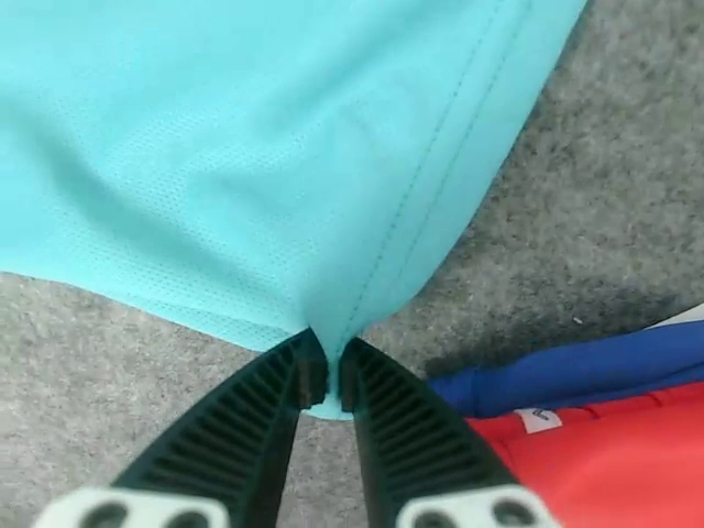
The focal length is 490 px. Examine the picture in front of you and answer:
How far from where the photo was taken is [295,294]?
14.5cm

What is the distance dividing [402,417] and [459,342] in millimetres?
74

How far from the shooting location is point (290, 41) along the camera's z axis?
4.87 inches

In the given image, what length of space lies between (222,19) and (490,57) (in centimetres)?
6.7

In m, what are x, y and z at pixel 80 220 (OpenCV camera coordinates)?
(-0.080, -0.012, 0.141)

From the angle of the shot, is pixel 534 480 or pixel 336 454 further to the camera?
pixel 336 454

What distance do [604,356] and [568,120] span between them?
68mm

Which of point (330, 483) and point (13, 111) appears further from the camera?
point (330, 483)

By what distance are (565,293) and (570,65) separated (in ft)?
0.223

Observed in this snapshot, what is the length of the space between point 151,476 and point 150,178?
0.285 feet

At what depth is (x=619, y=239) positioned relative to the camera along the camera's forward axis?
15.0 cm

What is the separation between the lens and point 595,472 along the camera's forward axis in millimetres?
120

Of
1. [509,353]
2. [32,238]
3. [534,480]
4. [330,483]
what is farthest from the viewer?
[330,483]

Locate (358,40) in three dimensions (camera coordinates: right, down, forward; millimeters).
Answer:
(-1, -55, 122)

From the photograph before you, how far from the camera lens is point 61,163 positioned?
139mm

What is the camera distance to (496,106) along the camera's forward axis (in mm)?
128

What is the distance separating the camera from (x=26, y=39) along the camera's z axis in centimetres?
12.8

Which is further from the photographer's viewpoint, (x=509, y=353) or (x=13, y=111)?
(x=509, y=353)

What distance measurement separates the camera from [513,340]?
0.166m

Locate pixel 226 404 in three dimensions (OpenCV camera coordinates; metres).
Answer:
(-0.027, 0.028, 0.099)

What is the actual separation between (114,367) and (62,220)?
0.198 feet

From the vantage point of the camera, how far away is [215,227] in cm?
14.2

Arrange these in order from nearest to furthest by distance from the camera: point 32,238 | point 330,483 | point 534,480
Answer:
point 534,480, point 32,238, point 330,483
